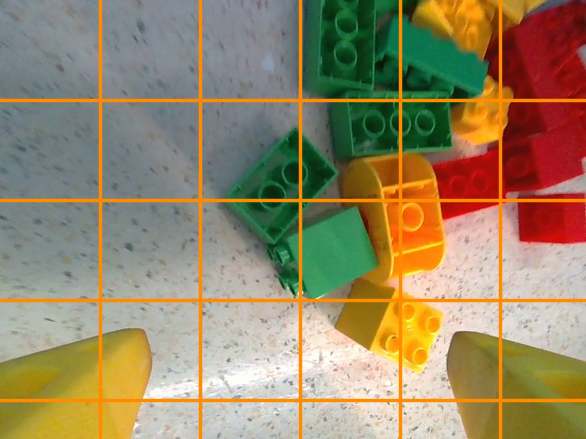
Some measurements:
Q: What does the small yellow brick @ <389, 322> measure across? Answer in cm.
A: 3.1 centimetres
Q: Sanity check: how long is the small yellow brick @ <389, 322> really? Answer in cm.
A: 4.8 centimetres
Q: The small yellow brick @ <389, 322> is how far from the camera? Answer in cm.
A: 16.6 centimetres
